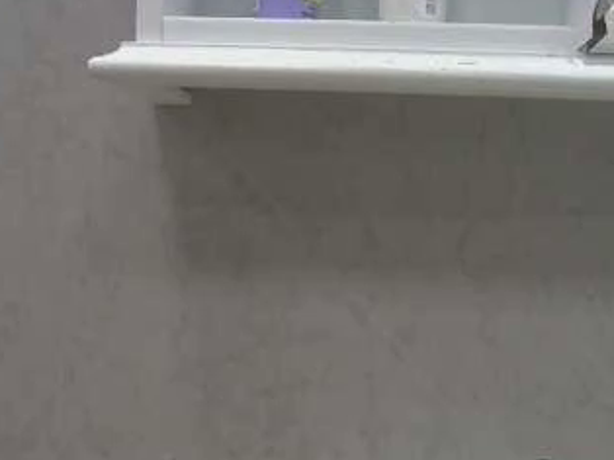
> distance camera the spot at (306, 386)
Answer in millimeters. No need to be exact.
The photo places the spot at (306, 386) at a depth of 597 mm.
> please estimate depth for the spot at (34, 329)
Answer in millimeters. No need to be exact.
The photo places the spot at (34, 329) at a depth of 620 mm.
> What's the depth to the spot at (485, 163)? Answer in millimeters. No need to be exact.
Looking through the camera, the spot at (485, 163) is about 578 mm away.
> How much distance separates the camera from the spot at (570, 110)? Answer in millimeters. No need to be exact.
From where the picture was taken, the spot at (570, 110) is about 571 mm away.
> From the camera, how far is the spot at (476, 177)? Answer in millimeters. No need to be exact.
The spot at (476, 177) is at a depth of 579 mm.
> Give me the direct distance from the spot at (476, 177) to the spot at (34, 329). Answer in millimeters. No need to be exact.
Taking depth into account, the spot at (476, 177) and the spot at (34, 329) are 369 mm apart.
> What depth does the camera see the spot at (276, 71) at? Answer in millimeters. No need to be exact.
The photo places the spot at (276, 71) at a depth of 481 mm.
